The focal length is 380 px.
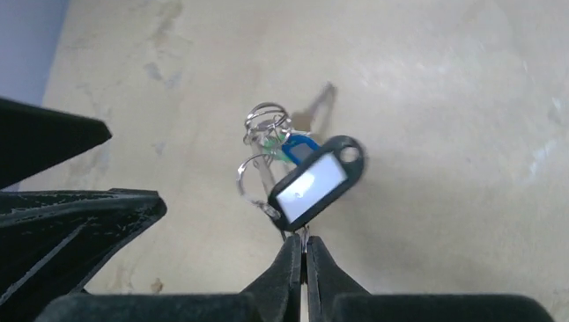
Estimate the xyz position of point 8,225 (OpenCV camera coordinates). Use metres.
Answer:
(-0.093, 0.022, 0.135)

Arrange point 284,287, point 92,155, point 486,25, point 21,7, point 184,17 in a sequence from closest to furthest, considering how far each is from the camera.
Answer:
point 284,287
point 486,25
point 184,17
point 92,155
point 21,7

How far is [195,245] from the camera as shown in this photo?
34.1 centimetres

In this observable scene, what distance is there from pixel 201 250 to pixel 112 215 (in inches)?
7.23

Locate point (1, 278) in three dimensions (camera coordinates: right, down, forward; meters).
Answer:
(-0.102, 0.042, 0.143)

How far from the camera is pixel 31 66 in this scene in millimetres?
620

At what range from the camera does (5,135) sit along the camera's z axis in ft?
0.617

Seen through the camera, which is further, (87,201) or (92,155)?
(92,155)

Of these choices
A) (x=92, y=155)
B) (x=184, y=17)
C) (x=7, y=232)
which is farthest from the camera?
(x=92, y=155)

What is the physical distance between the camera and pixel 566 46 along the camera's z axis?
194mm

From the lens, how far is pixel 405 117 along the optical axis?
0.794 ft

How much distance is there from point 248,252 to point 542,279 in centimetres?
19.8

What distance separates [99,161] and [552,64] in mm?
458

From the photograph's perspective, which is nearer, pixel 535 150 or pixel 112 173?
pixel 535 150

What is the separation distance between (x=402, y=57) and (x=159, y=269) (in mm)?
283

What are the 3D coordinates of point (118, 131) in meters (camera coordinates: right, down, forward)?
(-0.192, -0.034, 0.457)

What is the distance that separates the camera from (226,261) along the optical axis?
0.314m

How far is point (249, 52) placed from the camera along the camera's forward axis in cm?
34.4

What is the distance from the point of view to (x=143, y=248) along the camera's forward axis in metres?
0.387

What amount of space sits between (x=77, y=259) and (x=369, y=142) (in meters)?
0.178

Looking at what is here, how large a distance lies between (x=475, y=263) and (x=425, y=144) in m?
0.075

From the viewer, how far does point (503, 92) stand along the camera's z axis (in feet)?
0.684

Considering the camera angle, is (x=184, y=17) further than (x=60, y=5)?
No
